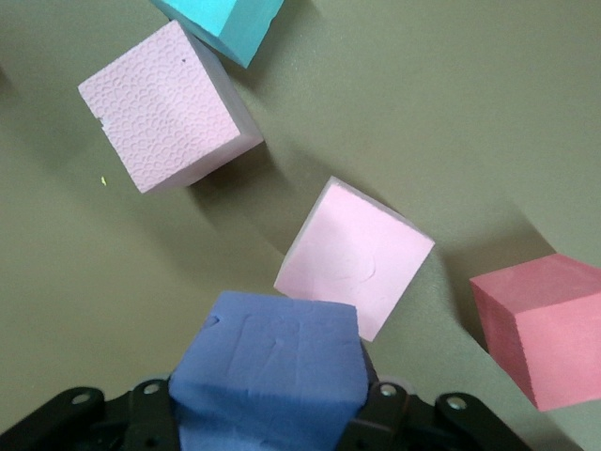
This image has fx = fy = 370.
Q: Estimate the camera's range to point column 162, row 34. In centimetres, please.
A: 16.7 centimetres
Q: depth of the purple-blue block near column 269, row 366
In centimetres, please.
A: 11.5 centimetres
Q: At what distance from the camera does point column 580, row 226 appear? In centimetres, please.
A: 23.2 centimetres
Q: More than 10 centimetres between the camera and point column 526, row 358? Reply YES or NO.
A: YES
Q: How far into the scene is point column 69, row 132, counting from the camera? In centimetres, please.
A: 24.1 centimetres
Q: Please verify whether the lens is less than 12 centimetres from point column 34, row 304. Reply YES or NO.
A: NO
